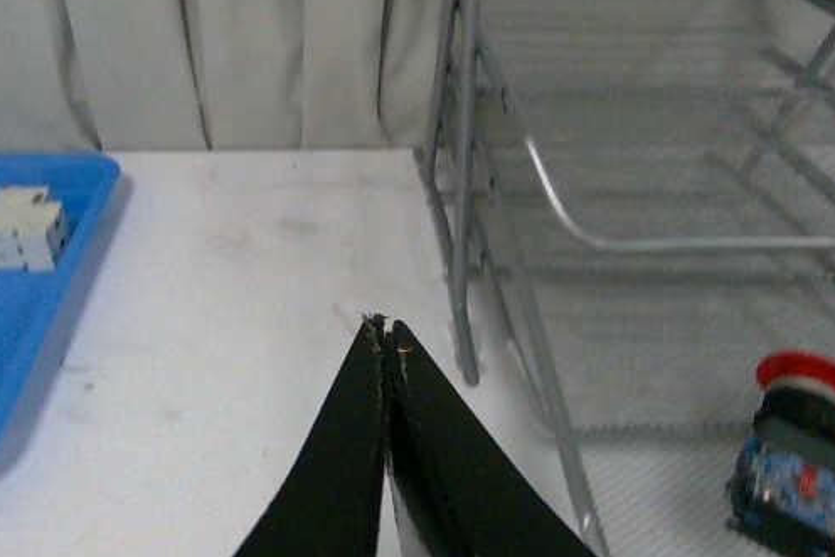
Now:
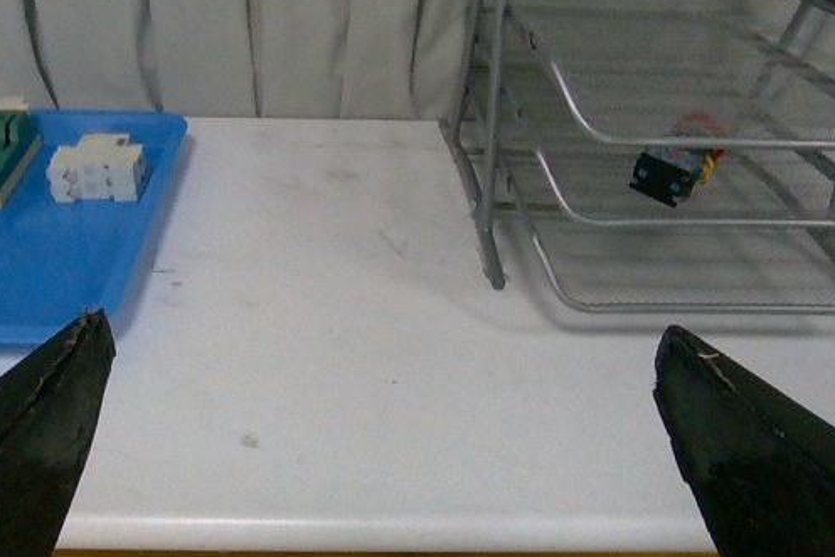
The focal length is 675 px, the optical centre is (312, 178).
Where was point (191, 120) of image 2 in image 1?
[129, 158]
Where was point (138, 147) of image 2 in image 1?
[56, 205]
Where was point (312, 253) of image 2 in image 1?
[252, 337]
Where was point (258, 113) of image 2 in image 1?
[209, 145]
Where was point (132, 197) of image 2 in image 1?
[48, 266]
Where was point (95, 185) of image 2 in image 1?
[4, 254]
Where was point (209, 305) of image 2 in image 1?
[122, 417]
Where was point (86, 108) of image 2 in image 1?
[11, 149]
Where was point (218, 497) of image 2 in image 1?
out of view
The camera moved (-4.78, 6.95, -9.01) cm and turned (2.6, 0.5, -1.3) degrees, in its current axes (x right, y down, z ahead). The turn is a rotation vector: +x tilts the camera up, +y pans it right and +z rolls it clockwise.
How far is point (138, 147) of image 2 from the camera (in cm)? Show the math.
In image 1: (56, 205)
Lens distortion: small
Without the rotation = (56, 205) rotated by (-2.6, -0.5, 1.3) degrees = (48, 230)
Disparity in x = 48 − 138 = -90 px
Pixels from centre = 48 − 312 = -264 px
Depth = (focal length × move right − pixels from centre × move ahead) / disparity = (675 × (-4.78) − (-264) × (-9.01)) / (-90) = (-3226.5 − 2378.64) / (-90) = -5605.14 / (-90) = 62.3 cm
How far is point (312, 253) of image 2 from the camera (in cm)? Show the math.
In image 1: (252, 337)
Lens distortion: small
Without the rotation = (252, 337) rotated by (-2.6, -0.5, 1.3) degrees = (241, 368)
Disparity in y = 368 − 253 = 115 px
Pixels from centre = 368 − 178 = 190 px
Depth = (focal length × move down − pixels from centre × move ahead) / disparity = (675 × 6.95 − 190 × (-9.01)) / 115 = (4691.25 − (-1711.9)) / 115 = 6403.15 / 115 = 55.7 cm
